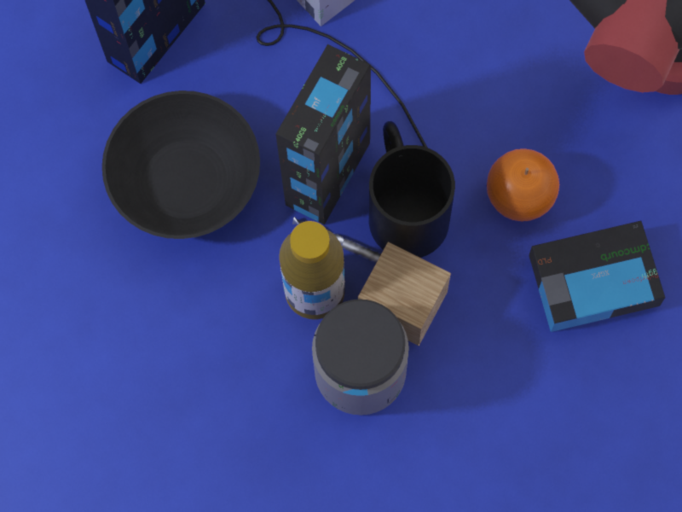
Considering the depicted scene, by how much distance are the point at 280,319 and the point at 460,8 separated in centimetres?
32.8

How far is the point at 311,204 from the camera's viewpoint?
4.418ft

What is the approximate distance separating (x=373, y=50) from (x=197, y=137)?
176 millimetres

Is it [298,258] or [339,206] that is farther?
[339,206]

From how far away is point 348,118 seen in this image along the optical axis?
4.133ft

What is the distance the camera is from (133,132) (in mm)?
1382

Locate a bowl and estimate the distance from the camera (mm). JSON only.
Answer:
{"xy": [181, 165], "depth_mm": 1396}

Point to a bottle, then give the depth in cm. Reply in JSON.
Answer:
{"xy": [312, 270], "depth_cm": 125.0}

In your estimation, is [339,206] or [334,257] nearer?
[334,257]

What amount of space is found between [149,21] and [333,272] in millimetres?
277

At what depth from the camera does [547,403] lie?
1.333m

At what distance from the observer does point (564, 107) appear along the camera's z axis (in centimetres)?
141.2

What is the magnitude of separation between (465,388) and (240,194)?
25.1 centimetres

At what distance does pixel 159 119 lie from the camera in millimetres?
1390

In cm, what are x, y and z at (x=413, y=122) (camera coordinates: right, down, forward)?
(6.3, -11.6, 140.6)

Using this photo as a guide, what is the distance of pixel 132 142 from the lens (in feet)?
4.542

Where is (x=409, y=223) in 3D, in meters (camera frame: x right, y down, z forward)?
(0.055, -0.026, 1.287)

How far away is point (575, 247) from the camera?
1344mm

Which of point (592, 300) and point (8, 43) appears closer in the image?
point (592, 300)
